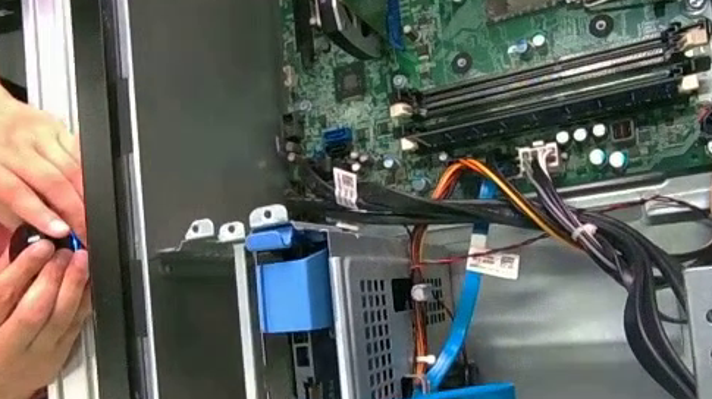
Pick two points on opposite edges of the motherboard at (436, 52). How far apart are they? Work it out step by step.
Actual span ≈ 24.9 cm
Endpoints: (284, 52), (711, 52)
Span in the image = 711 - 284 = 427 px
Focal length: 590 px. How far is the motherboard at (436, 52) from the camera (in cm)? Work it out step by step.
Distance = focal length · actual span / span in the image = 590 · 24.9 / 427 = 34.4 cm
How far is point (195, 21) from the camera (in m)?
0.302
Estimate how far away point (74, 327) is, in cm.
47.8
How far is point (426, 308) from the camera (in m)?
0.290
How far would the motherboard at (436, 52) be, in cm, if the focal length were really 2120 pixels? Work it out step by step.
Distance = focal length · actual span / span in the image = 2120 · 24.9 / 427 = 123.6 cm
